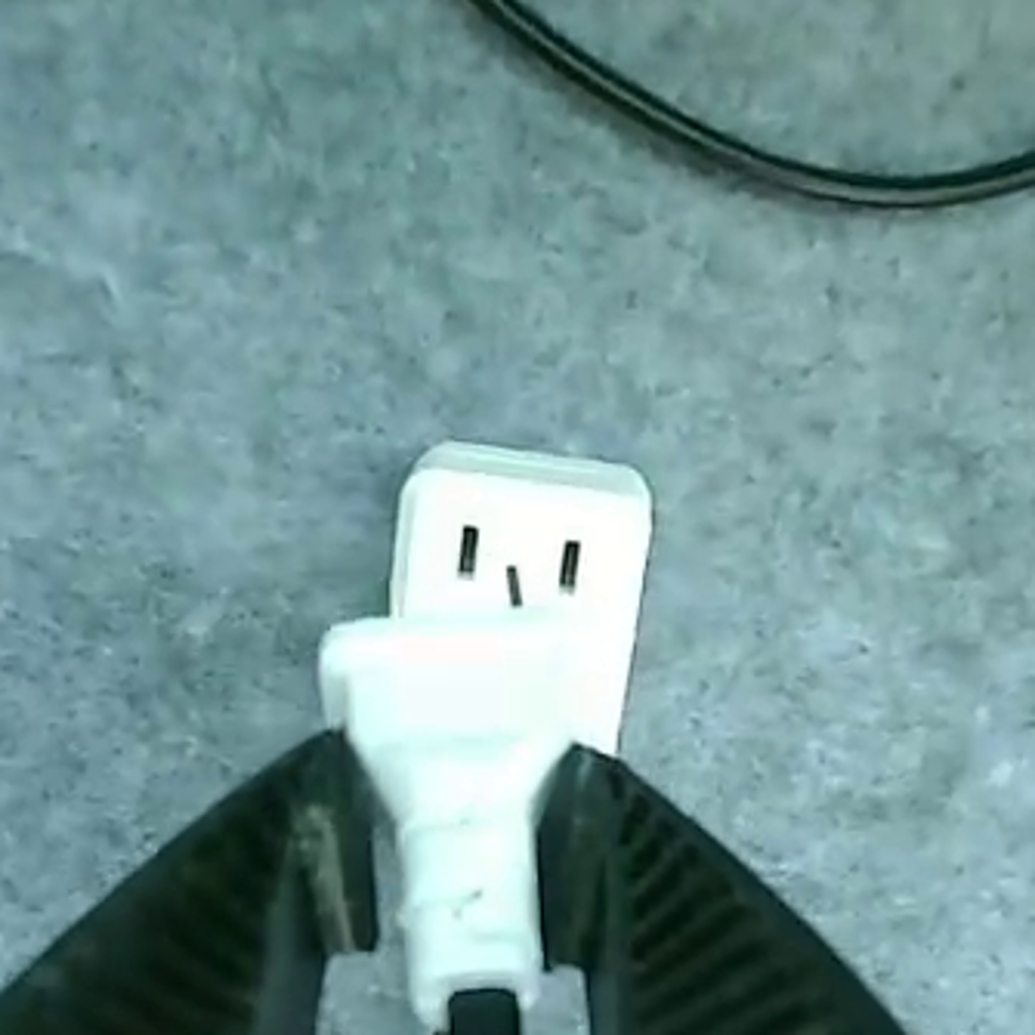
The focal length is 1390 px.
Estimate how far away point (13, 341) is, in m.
0.18
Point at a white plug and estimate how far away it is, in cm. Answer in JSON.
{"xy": [455, 749], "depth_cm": 12.5}
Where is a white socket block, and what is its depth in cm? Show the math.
Location: (526, 532)
Edges: (391, 573), (638, 610)
Span in pixels = √((638 − 391)² + (610 − 573)²) = 250 px
Real span ≈ 3.0 cm
Depth = focal length × real span / span in pixels = 1390 × 3.0 / 250 = 16.7 cm
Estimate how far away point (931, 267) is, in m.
0.17
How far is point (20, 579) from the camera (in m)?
0.18
